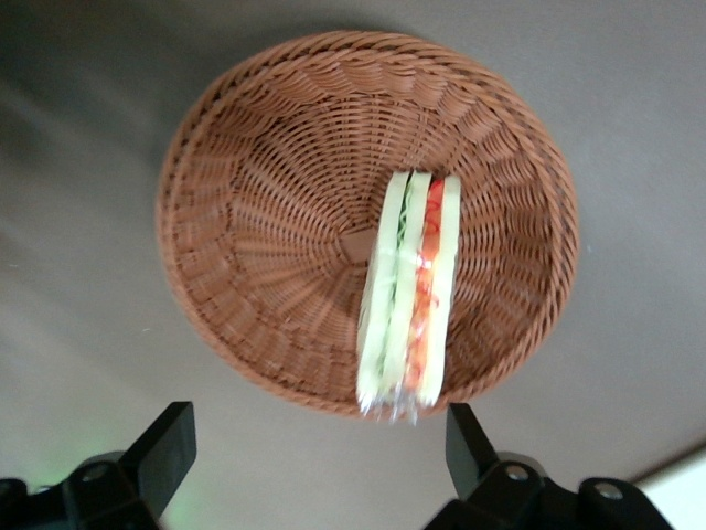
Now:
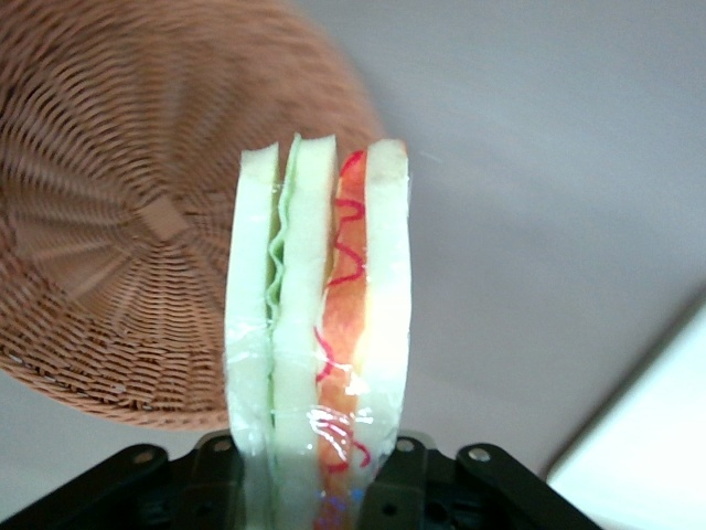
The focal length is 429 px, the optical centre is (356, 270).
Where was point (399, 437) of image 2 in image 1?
on the gripper
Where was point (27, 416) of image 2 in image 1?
[174, 362]
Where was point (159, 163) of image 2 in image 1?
[369, 205]
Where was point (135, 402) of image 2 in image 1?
[287, 380]
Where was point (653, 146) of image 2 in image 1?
out of view
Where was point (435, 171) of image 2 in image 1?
[582, 258]
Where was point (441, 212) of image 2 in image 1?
[575, 289]
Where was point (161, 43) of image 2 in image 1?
[408, 120]
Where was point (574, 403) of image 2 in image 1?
[626, 459]
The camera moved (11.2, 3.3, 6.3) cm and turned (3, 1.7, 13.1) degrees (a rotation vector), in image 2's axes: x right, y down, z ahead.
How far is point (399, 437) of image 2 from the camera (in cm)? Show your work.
In image 1: it moves with the camera, so can't triangulate
Depth by eye ~ 11.8 cm
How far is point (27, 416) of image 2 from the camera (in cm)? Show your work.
In image 1: (174, 362)
Lens distortion: small
Without the rotation = (174, 362) rotated by (-3, -1.7, -13.1) degrees = (185, 429)
Shift in x = 185 - 27 = 158 px
Pixels from centre = 185 - 356 = -171 px
Depth = (focal length * move right - pixels from centre * move ahead) / shift = (429 * 11.2 - (-171) * 6.3) / 158 = (4804.8 - (-1077.3)) / 158 = 5882.1 / 158 = 37.2 cm
